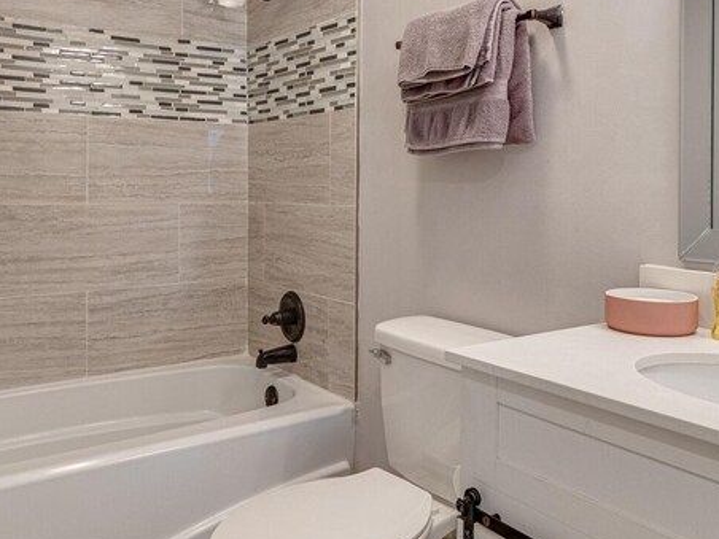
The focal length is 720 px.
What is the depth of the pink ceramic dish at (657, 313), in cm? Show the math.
Opposite edges: (603, 311), (699, 315)
Actual size ≈ 16.8 cm
Size in pixels = √((699 - 603)² + (315 - 311)²) = 96 px
Depth = focal length × actual size / size in pixels = 720 × 16.8 / 96 = 126.0 cm
